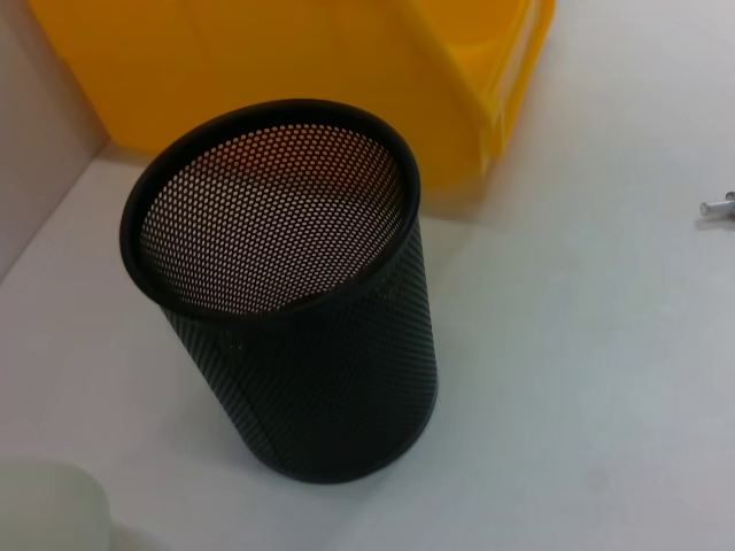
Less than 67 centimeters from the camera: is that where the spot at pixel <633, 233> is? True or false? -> True.
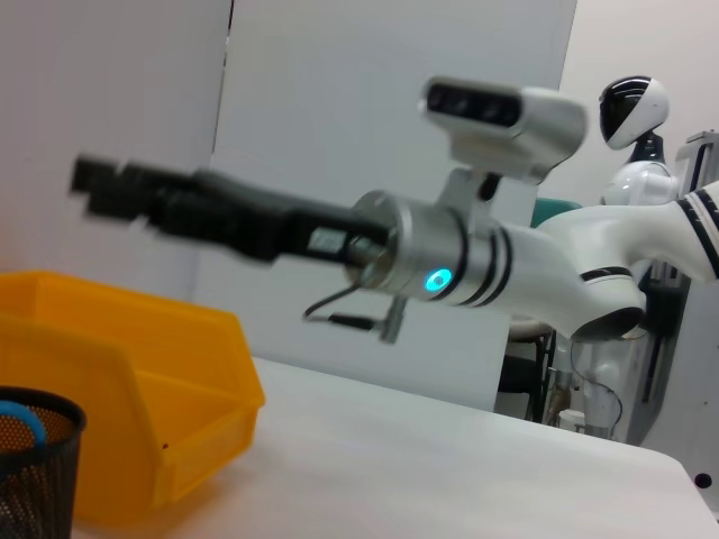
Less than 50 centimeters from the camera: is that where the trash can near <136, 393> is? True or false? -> True.
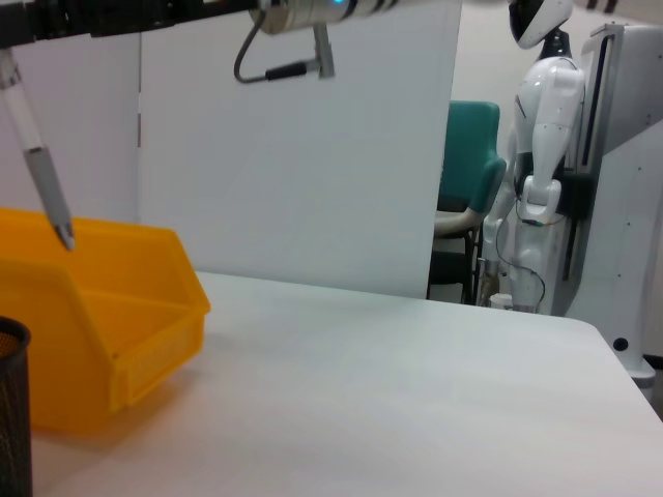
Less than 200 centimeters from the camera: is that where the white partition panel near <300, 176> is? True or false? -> True.
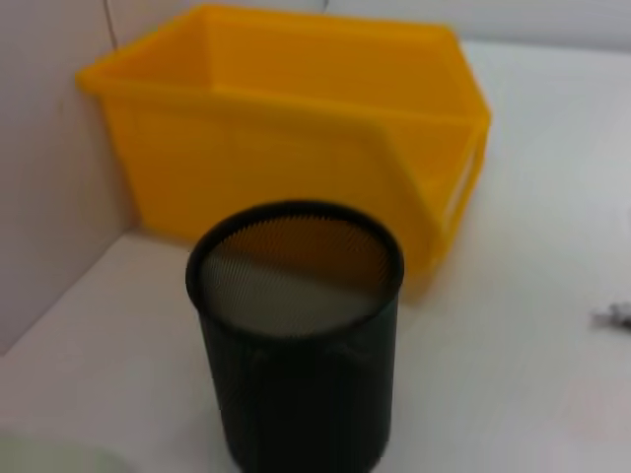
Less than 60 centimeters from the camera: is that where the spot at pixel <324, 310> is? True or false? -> True.
